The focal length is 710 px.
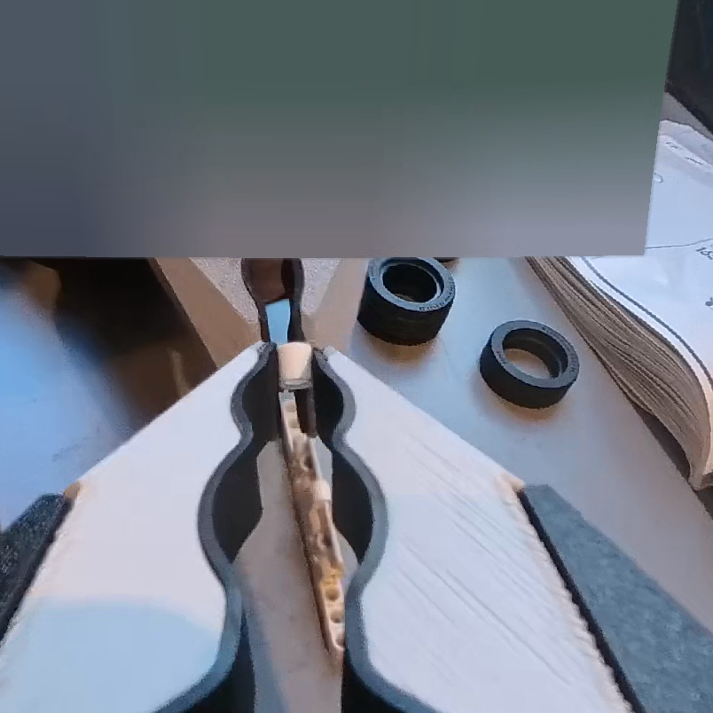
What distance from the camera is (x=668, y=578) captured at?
283 mm

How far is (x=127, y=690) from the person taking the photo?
6.5cm

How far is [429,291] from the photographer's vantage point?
0.35 metres

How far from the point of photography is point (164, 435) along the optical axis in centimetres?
10.6

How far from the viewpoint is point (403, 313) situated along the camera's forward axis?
32.3 centimetres

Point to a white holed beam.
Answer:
(313, 516)

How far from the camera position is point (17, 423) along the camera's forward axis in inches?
10.23

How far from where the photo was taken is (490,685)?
69 millimetres

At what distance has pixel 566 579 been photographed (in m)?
0.08
